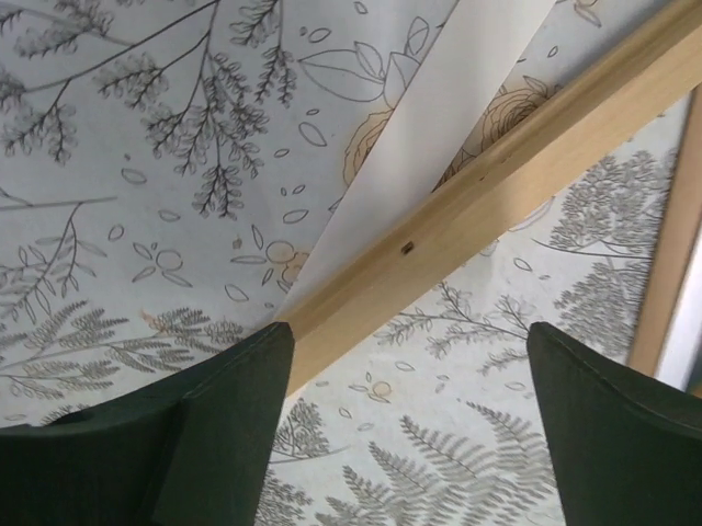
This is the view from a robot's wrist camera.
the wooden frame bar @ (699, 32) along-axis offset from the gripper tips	65 mm
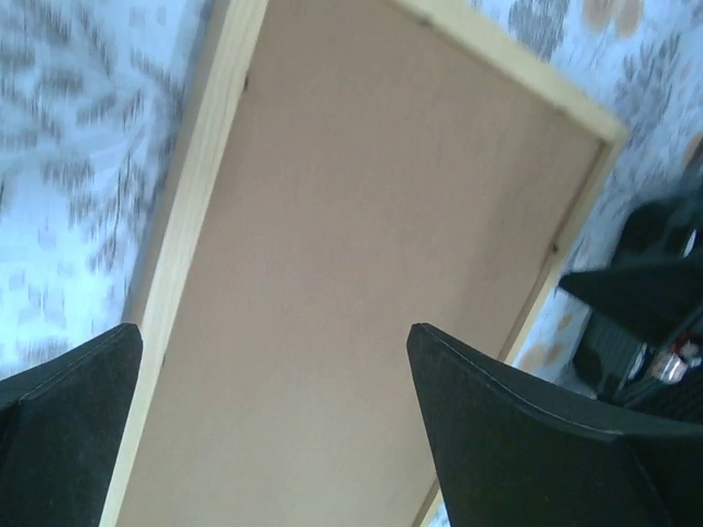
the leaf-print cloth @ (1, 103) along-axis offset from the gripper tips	66 mm
